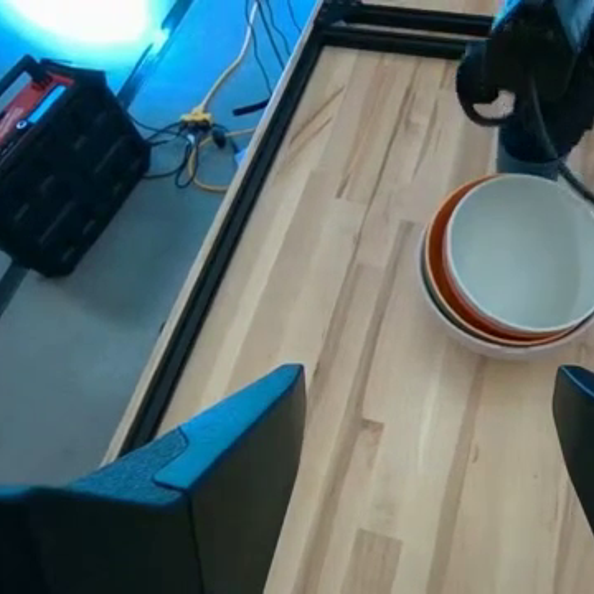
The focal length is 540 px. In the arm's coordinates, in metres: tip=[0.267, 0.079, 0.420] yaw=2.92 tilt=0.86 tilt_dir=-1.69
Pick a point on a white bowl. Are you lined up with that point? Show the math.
White bowl: pixel (528, 246)
Where the gripper would land, going straight down: (445, 549)
Gap right in the picture ≈ 0.094 m
Gap up in the picture ≈ 0.256 m
Picture right, in the arm's axes = (cos(yaw), sin(yaw)) = (cos(2.92), sin(2.92)) = (-0.976, 0.220)
Picture up, in the arm's axes = (-sin(yaw), cos(yaw)) = (-0.220, -0.976)
Move = gap right × picture right + gap up × picture up = 0.094 × (-0.976, 0.220) + 0.256 × (-0.220, -0.976) = (-0.148, -0.229) m
New position = tip + move = (0.267, 0.079) + (-0.148, -0.229) = (0.119, -0.150) m
Distance to move = √((-0.148)² + (-0.229)²) = 0.273 m
Lined up (within 0.02 m)? 0.273 ≥ 0.02, so no
